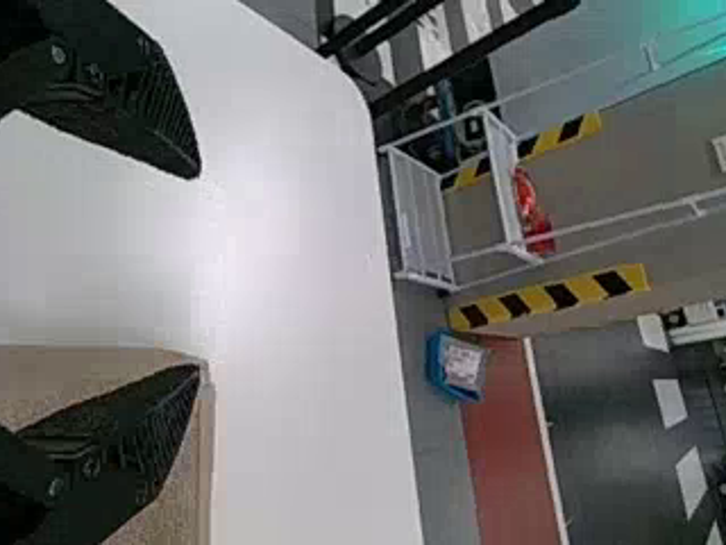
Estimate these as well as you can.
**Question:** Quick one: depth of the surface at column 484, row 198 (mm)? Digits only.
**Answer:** 2102

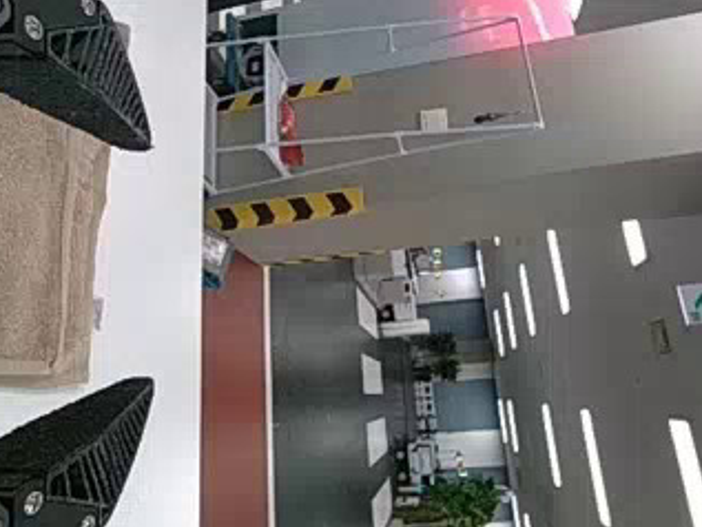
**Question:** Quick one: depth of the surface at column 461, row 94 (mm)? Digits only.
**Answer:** 2250

